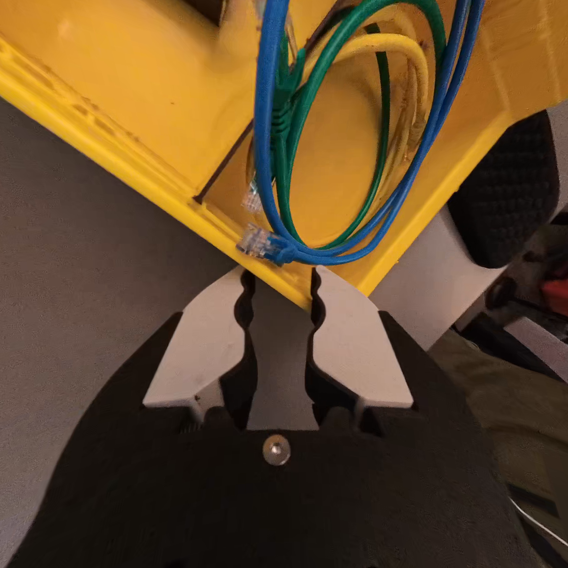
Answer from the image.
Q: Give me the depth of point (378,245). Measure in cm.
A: 17.9 cm
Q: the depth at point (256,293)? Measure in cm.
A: 21.7 cm
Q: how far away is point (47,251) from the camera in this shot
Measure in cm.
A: 15.4 cm
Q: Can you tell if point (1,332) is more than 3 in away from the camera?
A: Yes
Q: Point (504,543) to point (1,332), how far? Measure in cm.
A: 25.8 cm
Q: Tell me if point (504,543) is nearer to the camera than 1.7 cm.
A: No
